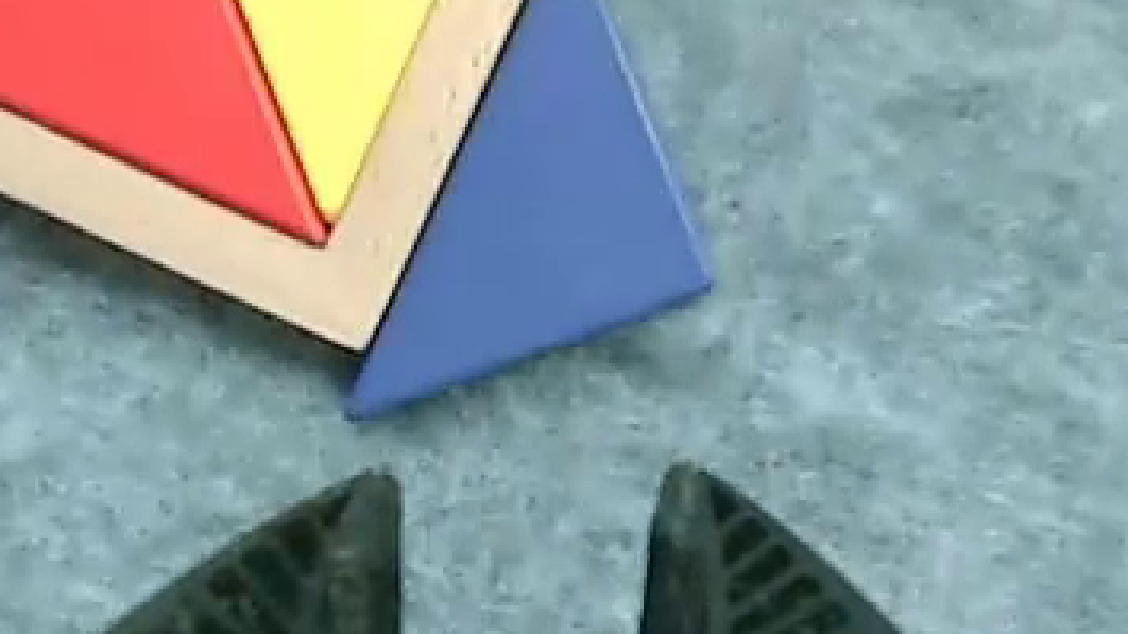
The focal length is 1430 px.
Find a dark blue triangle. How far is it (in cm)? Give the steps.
Pixel: (536, 199)
Edge pixels: (452, 171), (705, 285)
Span in pixels = √((705 - 452)² + (285 - 171)²) = 277 px
True span ≈ 3.4 cm
Distance = focal length × true span / span in pixels = 1430 × 3.4 / 277 = 17.6 cm
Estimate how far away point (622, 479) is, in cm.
18.1
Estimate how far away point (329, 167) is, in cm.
17.4
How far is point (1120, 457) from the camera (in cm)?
17.9
